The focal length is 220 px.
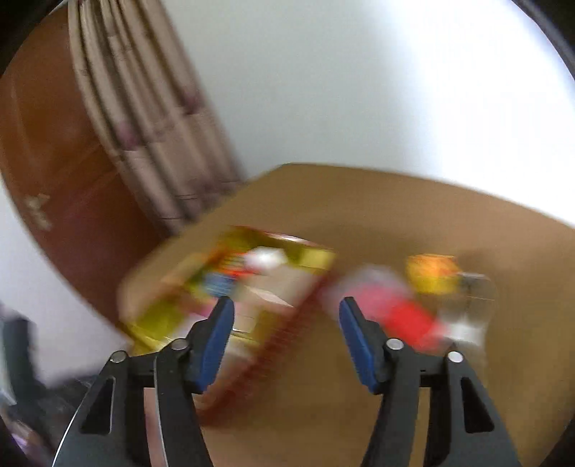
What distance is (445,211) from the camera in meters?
0.293

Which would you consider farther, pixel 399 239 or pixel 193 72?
pixel 193 72

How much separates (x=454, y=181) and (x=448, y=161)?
0.047 metres

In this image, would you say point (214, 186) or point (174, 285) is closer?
point (174, 285)

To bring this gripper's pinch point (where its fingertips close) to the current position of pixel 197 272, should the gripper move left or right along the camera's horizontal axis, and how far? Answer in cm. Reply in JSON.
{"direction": "left", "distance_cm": 13.3}

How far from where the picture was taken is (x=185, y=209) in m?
0.850

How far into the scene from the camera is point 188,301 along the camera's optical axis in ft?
0.897

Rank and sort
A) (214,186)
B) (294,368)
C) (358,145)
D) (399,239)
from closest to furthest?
1. (294,368)
2. (399,239)
3. (358,145)
4. (214,186)

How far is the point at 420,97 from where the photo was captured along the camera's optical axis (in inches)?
11.83

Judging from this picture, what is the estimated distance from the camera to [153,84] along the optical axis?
20.88 inches

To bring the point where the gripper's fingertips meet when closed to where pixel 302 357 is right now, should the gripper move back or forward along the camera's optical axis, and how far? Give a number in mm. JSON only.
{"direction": "forward", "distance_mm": 72}

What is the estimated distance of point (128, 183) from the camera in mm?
648

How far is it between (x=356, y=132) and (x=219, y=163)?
0.605 meters

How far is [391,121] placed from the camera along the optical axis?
37.8 centimetres

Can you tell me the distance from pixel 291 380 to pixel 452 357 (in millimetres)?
165

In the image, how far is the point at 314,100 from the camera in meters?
0.446

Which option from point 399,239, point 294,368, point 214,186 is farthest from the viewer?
point 214,186

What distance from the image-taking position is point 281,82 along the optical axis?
1.475 ft

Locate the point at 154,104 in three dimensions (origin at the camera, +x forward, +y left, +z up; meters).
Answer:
(0.578, 0.484, 0.507)

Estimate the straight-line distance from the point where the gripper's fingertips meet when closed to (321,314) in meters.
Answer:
0.114

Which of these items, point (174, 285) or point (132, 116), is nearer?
point (174, 285)

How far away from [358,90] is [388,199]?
25.5 cm

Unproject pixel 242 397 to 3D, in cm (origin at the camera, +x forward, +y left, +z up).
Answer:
(18.0, 4.5, -15.6)

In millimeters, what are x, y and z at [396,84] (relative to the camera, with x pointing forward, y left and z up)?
(313, -217, 314)

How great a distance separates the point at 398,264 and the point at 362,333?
7.85 inches

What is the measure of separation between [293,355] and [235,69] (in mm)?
696

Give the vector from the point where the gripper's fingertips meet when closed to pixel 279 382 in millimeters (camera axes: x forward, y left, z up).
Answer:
(58, 9, -101)
